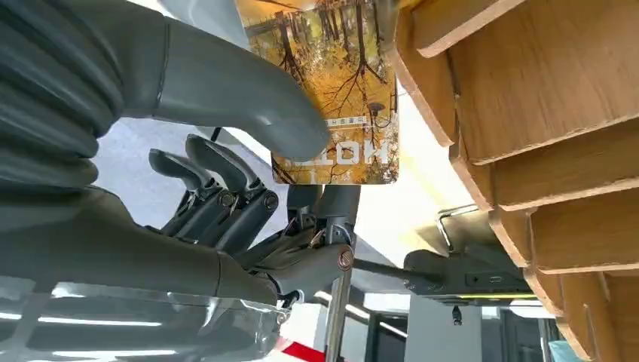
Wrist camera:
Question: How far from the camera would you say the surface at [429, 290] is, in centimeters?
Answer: 29.0 centimeters

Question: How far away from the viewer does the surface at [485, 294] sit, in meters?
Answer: 0.263 meters

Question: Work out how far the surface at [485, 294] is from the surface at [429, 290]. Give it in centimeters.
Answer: 4.6 centimeters

